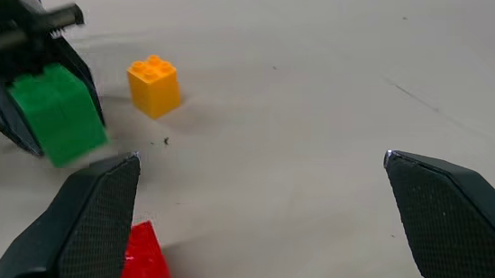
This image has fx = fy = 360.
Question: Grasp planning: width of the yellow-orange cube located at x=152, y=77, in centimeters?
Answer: 4.0 cm.

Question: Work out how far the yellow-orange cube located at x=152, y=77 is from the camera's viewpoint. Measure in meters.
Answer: 0.279 m.

